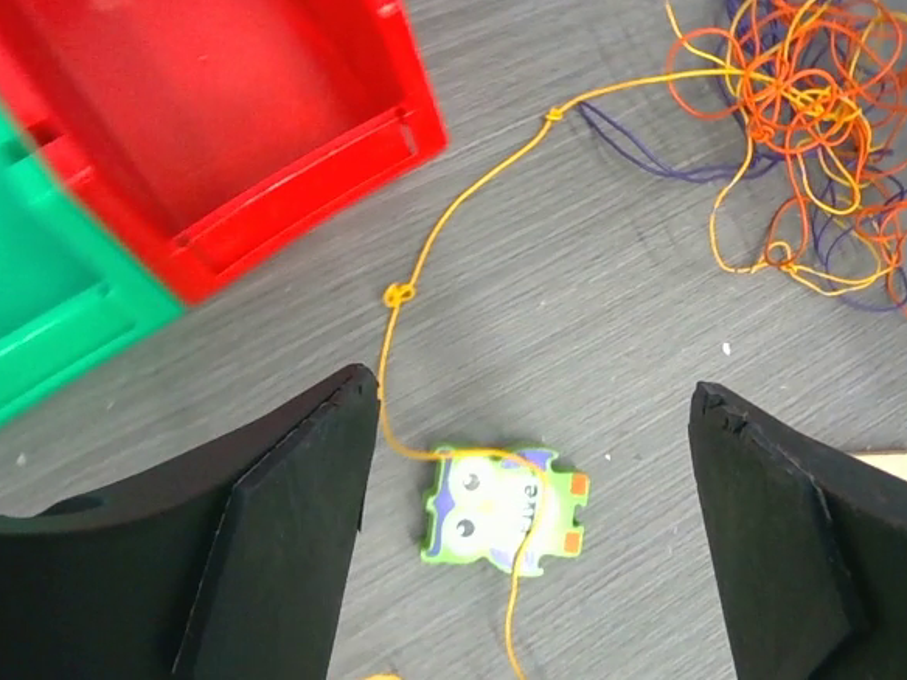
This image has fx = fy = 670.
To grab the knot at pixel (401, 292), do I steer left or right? left
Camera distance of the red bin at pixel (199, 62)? 282 millimetres
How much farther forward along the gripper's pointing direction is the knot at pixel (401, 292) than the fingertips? 115 millimetres
